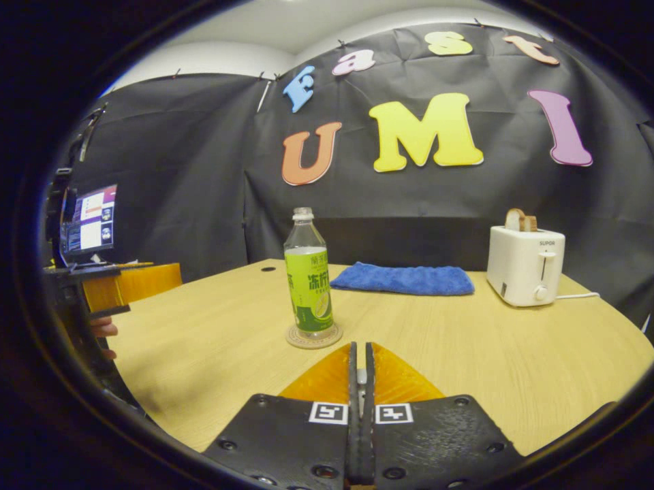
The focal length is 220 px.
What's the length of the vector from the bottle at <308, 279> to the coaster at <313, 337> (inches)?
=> 4.1
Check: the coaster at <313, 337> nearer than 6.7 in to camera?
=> Nope
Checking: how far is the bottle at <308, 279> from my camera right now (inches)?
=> 11.2
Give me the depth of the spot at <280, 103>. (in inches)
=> 38.4
